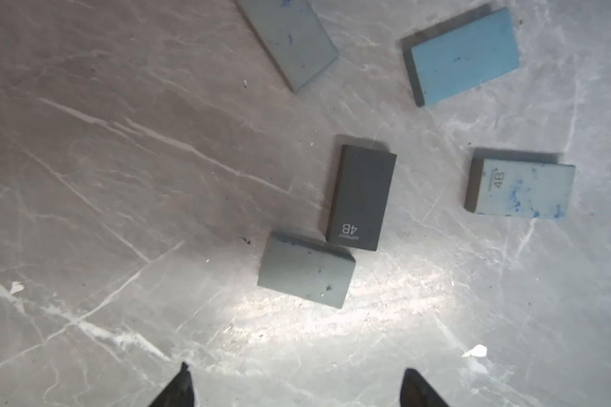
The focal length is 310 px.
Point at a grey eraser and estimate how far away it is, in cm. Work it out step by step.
Location: (513, 188)
Edge pixels: (468, 185), (570, 193)
Apparent span = sqrt((570 - 468)^2 + (193 - 185)^2) = 102 px
Real span ≈ 4.7 cm
Depth = focal length * real span / apparent span = 310 * 4.7 / 102 = 14.3 cm
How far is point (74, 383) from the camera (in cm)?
16.8
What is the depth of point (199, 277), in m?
0.16
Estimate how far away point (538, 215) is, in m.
0.15
